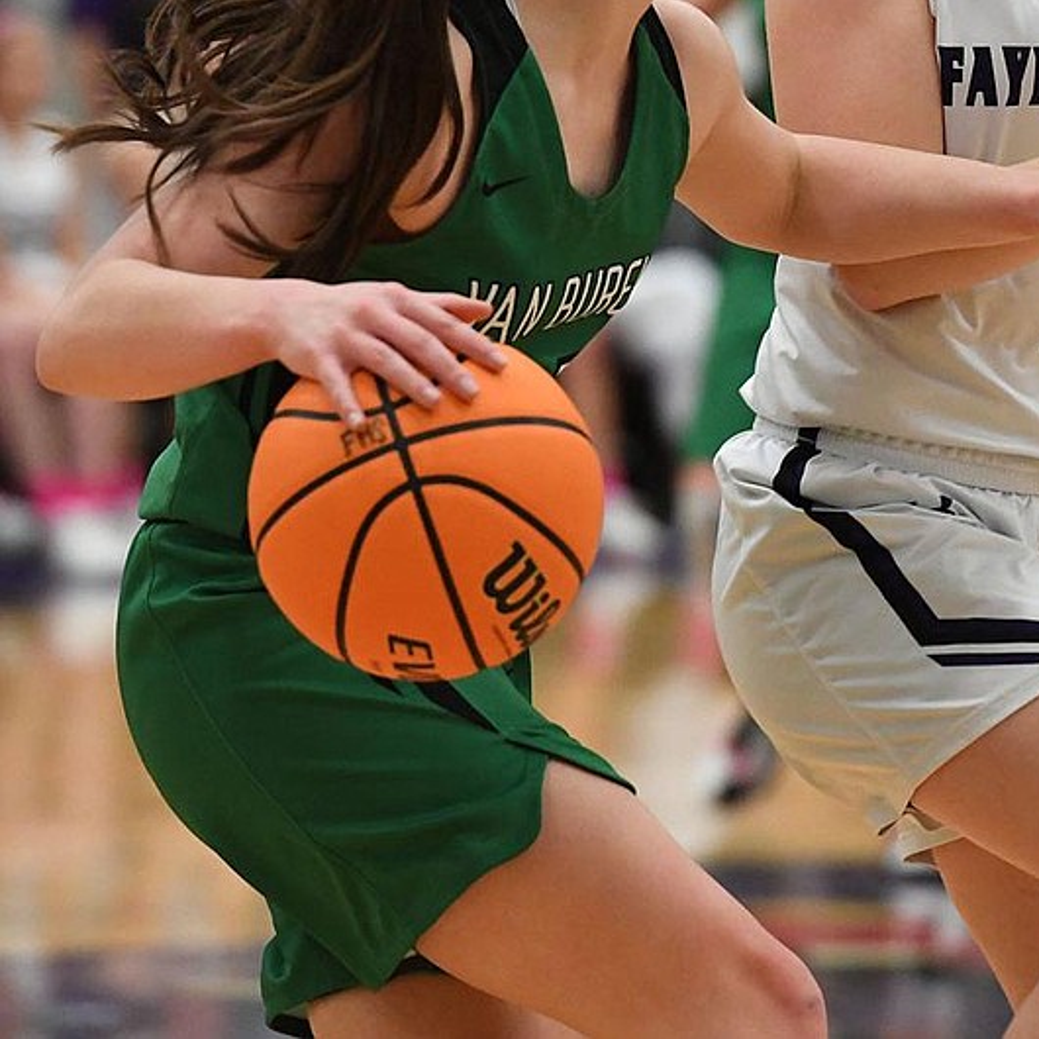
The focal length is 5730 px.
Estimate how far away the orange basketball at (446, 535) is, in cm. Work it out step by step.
Opposite edges: (246, 511), (605, 511)
Physical span ≈ 30.1 cm
Span in pixels = 605 - 246 = 359 px
Depth = focal length * physical span / span in pixels = 5730 * 30.1 / 359 = 480.4 cm
